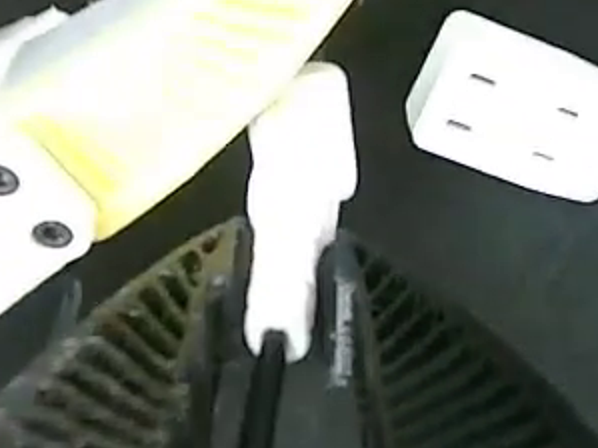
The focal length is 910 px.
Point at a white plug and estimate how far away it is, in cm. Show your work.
Position in the image: (305, 145)
Endpoints: (246, 210), (338, 212)
Size in pixels = √((338 - 246)² + (212 - 210)²) = 92 px
Physical size ≈ 1.4 cm
Depth = focal length × physical size / size in pixels = 910 × 1.4 / 92 = 13.8 cm
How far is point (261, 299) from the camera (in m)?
0.128
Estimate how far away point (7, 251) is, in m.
0.140
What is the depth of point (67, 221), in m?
0.140
